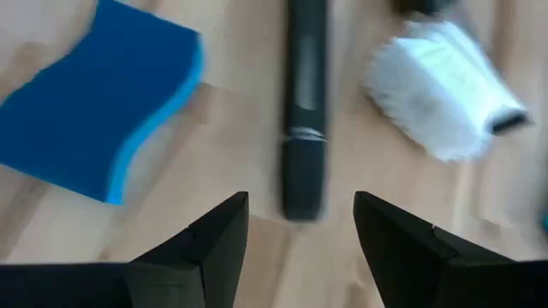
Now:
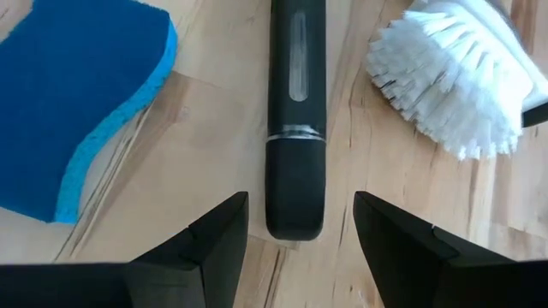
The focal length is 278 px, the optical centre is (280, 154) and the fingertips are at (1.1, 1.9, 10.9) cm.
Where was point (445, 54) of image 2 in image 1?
[429, 74]
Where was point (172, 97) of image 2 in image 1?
[200, 103]
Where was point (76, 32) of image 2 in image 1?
[123, 50]
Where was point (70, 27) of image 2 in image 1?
[119, 45]
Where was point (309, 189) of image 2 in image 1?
[315, 182]
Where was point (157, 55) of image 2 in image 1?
[189, 68]
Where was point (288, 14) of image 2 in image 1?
[299, 37]
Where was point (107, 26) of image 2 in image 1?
[148, 45]
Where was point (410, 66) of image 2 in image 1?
[401, 83]
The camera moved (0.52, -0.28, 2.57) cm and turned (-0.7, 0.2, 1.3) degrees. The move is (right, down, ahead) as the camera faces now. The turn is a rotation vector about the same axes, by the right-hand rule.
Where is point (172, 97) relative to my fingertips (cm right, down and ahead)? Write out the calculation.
Same point in image 1: (200, 103)
Lens distortion: small
Without the rotation = (200, 103) rotated by (0.7, -0.2, -1.3) degrees = (198, 101)
Parallax in x = 198 - 172 = 26 px
Pixels from centre = 198 - 280 = -82 px
Depth = (focal length * move right - pixels from centre * move ahead) / parallax = (278 * 0.52 - (-82) * 2.57) / 26 = (144.56 - (-210.74)) / 26 = 355.3 / 26 = 13.7 cm
Right of the camera = (x - centre x) * depth / focal length = (172 - 280) * 13.7 / 278 = -5.3 cm
Down from the camera = (y - centre y) * depth / focal length = (97 - 154) * 13.7 / 278 = -2.8 cm
From the fingertips = (right, down, depth) - fingertips = (-5.3, -2.8, 13.7) - (1.1, 1.9, 10.9) = (-6.4, -4.7, 2.8) cm
Between the fingers? no
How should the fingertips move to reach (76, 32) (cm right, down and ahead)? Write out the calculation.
Same point in image 1: (123, 50)
Lens distortion: small
Without the rotation = (123, 50) rotated by (0.7, -0.2, -1.3) degrees = (119, 50)
Parallax in x = 119 - 76 = 43 px
Pixels from centre = 119 - 280 = -161 px
Depth = (focal length * move right - pixels from centre * move ahead) / parallax = (278 * 0.52 - (-161) * 2.57) / 43 = (144.56 - (-413.77)) / 43 = 558.33 / 43 = 13.0 cm
Right of the camera ≈ -9.7 cm
Down from the camera ≈ -5.7 cm
From the fingertips = (right, down, depth) - fingertips = (-9.7, -5.7, 13.0) - (1.1, 1.9, 10.9) = (-10.8, -7.6, 2.1) cm
Between the fingers? no
